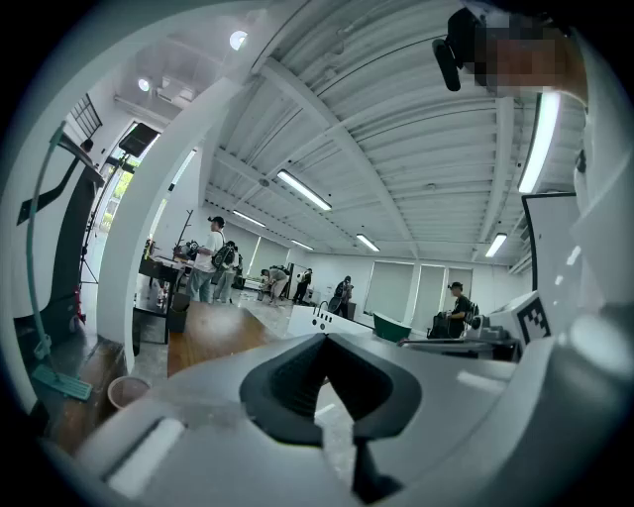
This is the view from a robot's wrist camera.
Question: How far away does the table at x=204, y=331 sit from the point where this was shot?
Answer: Approximately 0.586m

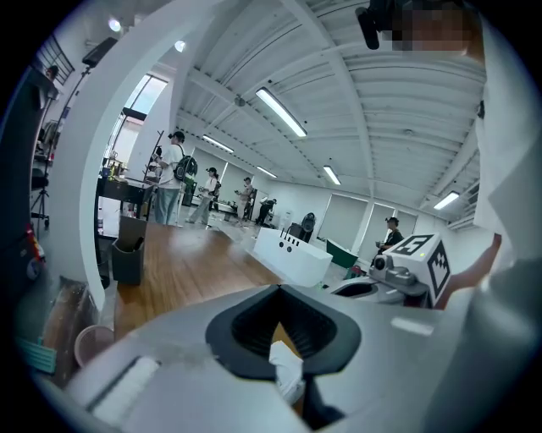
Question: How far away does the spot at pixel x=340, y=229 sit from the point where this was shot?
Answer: Approximately 4.253m

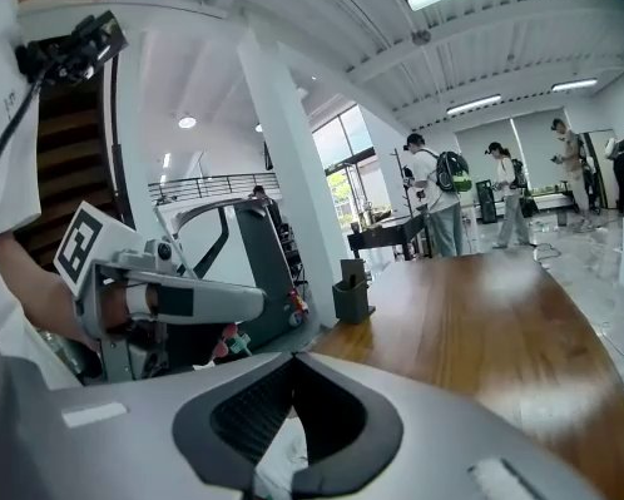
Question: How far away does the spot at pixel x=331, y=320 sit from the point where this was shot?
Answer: Approximately 1.226m

